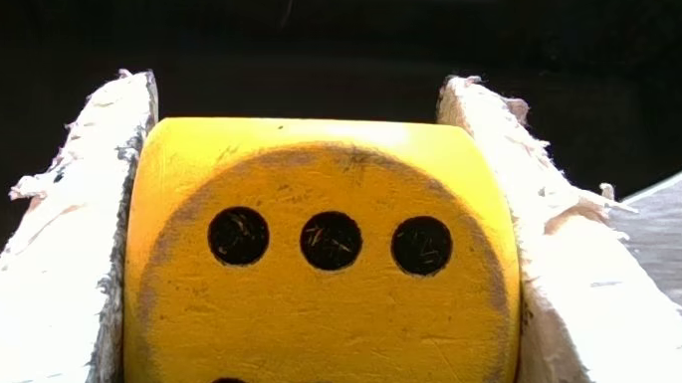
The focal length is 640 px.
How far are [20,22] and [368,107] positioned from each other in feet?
0.542

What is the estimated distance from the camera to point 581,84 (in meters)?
0.312

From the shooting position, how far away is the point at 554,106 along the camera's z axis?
1.005 ft

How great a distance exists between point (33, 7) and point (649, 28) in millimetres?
296

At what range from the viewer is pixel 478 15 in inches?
12.32

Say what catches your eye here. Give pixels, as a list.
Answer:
- yellow die [321,287]

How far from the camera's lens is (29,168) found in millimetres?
252

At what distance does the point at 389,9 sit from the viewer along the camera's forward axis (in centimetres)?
30.6

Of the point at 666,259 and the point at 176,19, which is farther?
the point at 666,259

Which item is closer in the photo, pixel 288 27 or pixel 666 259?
pixel 288 27

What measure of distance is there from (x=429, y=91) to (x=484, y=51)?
0.036 metres

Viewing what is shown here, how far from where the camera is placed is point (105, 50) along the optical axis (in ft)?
0.901

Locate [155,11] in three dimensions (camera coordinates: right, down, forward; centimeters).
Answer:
(-8.7, -8.4, 28.5)

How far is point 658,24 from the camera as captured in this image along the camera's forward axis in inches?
12.95

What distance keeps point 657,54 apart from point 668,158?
0.171ft

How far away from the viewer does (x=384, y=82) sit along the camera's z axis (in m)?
0.292

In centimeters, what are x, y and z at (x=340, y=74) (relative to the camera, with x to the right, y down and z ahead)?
(-0.2, -5.3, 28.9)
